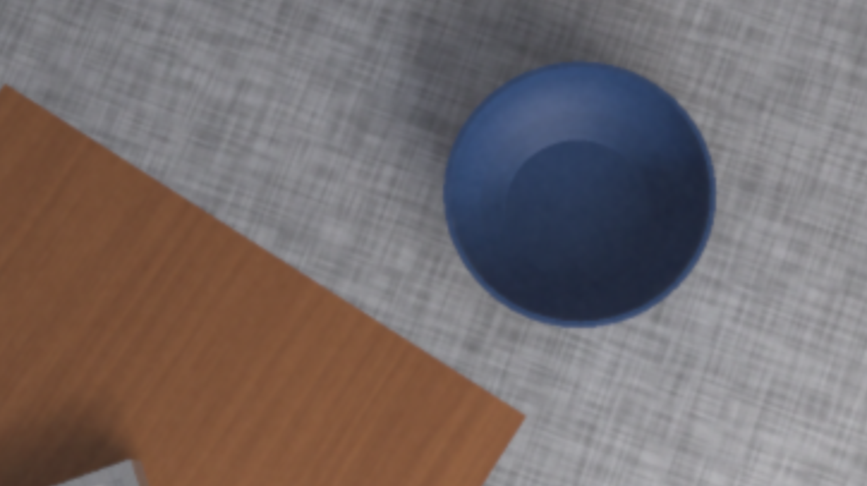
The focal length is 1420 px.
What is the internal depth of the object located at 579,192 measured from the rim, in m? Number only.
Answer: 0.028
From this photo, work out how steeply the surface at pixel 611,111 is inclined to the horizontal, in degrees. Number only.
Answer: 44
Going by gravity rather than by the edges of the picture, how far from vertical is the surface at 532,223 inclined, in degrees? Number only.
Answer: 90
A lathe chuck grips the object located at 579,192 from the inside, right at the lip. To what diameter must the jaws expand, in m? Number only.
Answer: 0.095
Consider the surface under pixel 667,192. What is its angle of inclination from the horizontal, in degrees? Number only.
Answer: 37
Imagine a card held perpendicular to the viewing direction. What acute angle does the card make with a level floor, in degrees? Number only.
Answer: 12
